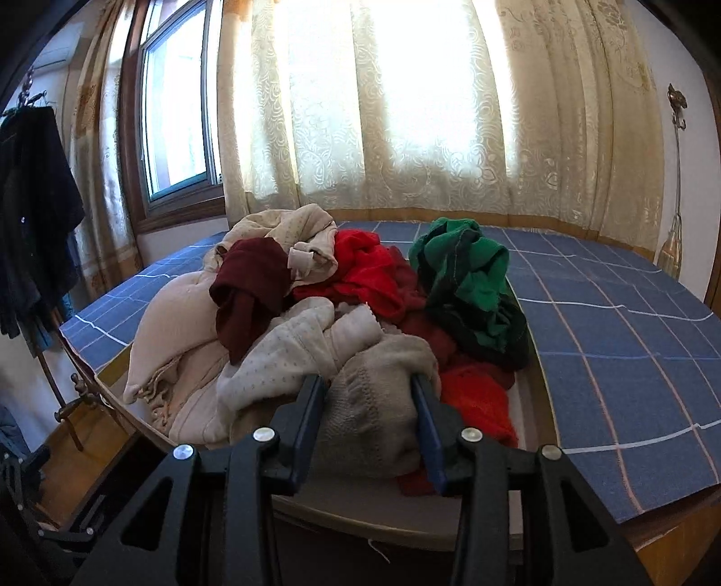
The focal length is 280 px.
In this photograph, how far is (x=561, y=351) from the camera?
0.591 feet

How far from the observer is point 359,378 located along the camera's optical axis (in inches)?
4.05

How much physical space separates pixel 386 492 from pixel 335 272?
0.13 meters

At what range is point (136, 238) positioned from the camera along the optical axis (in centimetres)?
99.7

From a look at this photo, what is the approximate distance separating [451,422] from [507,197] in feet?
1.77

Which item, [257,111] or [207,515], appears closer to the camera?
[207,515]

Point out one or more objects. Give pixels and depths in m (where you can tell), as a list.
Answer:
- curtain [406, 113]: 0.444 m
- cloth [622, 325]

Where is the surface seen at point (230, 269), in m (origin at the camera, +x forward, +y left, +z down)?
(0.156, 0.082, -0.025)

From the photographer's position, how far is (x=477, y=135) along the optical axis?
42.0 centimetres

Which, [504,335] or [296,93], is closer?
[504,335]

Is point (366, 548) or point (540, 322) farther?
point (540, 322)

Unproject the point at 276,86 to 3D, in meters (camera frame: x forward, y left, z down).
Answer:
(0.467, 0.204, -0.522)

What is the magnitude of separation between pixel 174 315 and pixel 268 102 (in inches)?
24.02

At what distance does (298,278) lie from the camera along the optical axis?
0.584 feet

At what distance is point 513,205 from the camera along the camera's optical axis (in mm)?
476

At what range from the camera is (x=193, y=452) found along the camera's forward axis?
0.06 metres

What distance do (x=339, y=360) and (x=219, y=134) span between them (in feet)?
2.50

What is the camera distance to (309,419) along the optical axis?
0.276 feet
